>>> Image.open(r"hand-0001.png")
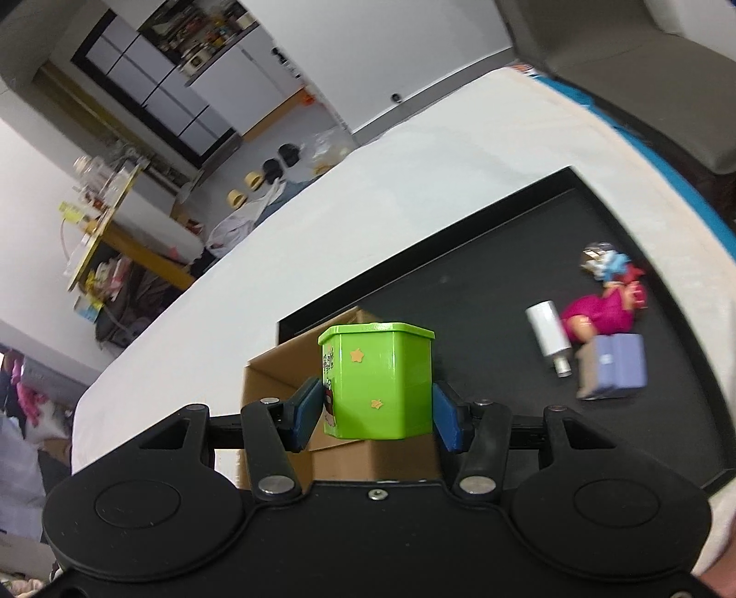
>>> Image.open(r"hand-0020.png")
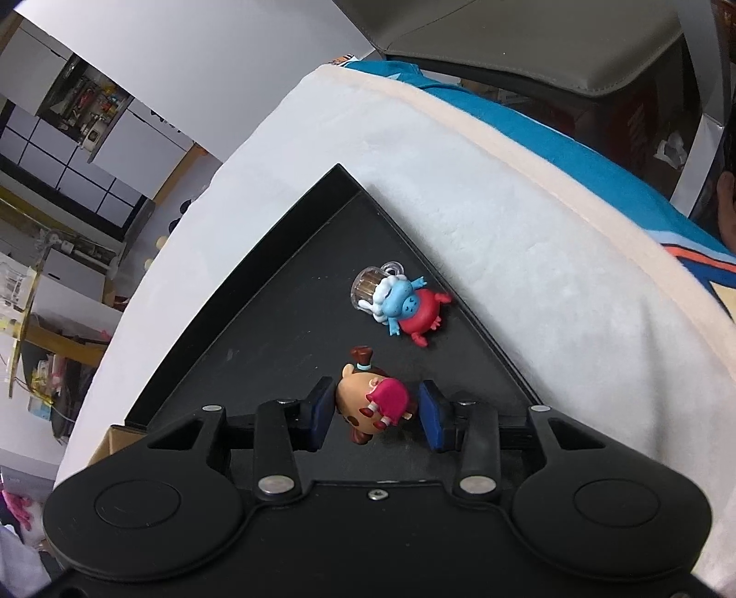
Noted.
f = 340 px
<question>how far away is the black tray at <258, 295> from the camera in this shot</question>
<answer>Roughly 11.2 in</answer>
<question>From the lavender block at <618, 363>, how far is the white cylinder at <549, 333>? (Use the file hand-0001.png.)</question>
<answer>Roughly 2.4 in</answer>
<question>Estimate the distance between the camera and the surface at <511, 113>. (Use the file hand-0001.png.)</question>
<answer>Roughly 15.8 in</answer>
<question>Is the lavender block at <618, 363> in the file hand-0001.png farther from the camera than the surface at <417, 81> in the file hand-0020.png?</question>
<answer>No</answer>
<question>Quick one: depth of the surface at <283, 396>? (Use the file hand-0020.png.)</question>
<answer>Roughly 9.0 in</answer>
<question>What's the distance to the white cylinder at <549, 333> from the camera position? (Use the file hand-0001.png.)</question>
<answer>Roughly 9.3 in</answer>
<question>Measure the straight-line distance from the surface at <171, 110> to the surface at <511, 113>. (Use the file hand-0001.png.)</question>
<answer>Roughly 117.0 in</answer>
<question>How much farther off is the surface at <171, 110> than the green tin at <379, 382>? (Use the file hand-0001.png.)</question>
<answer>Roughly 80.4 in</answer>
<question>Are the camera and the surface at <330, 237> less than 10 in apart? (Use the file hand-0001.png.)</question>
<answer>No</answer>
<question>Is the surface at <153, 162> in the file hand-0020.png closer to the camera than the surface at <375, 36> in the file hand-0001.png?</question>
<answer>No</answer>
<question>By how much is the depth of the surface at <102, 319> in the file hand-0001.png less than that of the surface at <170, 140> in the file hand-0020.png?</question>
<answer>24.5 in</answer>
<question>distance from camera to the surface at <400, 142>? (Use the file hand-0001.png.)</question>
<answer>Roughly 19.9 in</answer>
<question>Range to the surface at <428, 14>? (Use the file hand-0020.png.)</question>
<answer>Roughly 16.0 in</answer>
